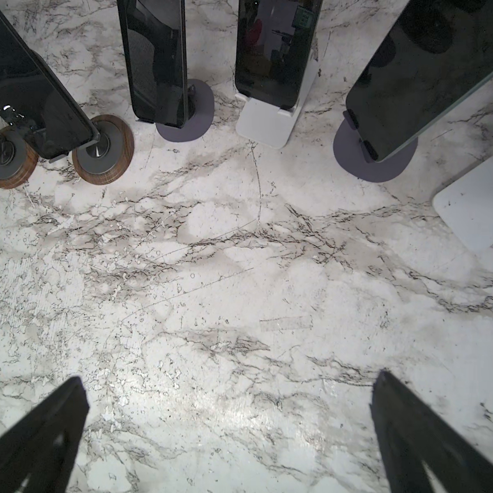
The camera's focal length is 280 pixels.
<question>can u tell if the black phone at (150, 19) is left or right of gripper</question>
<answer>left</answer>
<question>can u tell if the white stand at (487, 204) is left or right of gripper</question>
<answer>right</answer>
<question>can u tell if the round grey stand at (196, 125) is left or right of gripper</question>
<answer>left</answer>
<question>how far in front of the tool tip is the round grey stand at (196, 125), along the approach
(in mm)</question>
<answer>320</answer>
<question>Estimate the vertical offset, in the gripper's own frame, from the end-effector axis to the black phone at (150, 19). (in mm) Count up as positive.</question>
<answer>141</answer>
